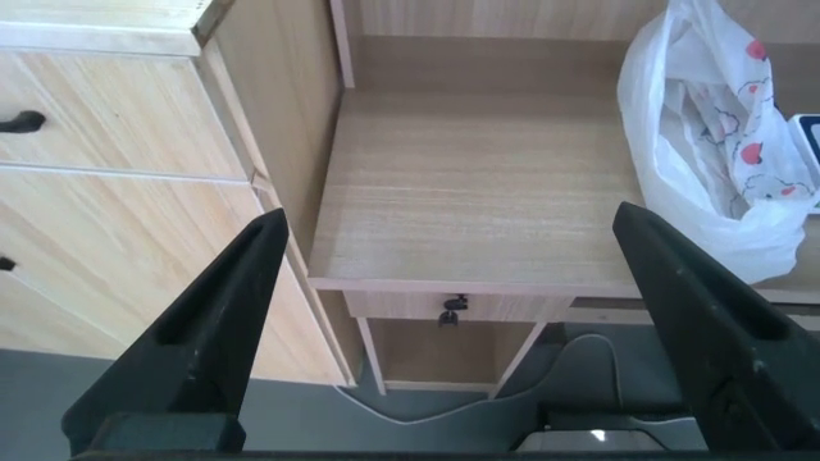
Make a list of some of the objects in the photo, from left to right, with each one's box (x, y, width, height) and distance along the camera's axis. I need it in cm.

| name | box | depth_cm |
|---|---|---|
| light wooden cabinet | [0, 0, 363, 385] | 34.9 |
| light wooden cabinet | [310, 0, 510, 396] | 54.7 |
| white plastic bag | [618, 0, 199, 283] | 55.6 |

